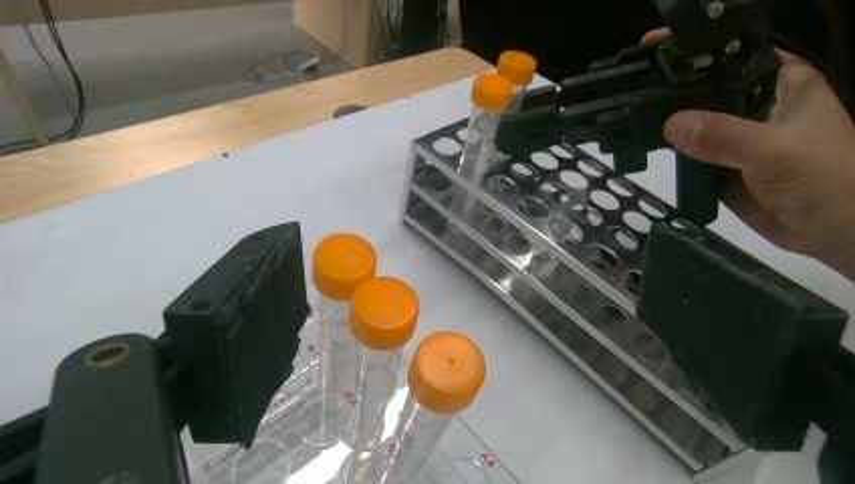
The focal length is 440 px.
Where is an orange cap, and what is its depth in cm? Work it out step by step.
Location: (446, 376)
Edge pixels: (428, 409), (464, 337)
Size in pixels = √((464 − 428)² + (409 − 337)²) = 80 px
True size ≈ 2.2 cm
Depth = focal length × true size ÷ size in pixels = 440 × 2.2 ÷ 80 = 12.1 cm
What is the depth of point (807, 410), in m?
0.064
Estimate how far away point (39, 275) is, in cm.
25.0
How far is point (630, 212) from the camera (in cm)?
26.6
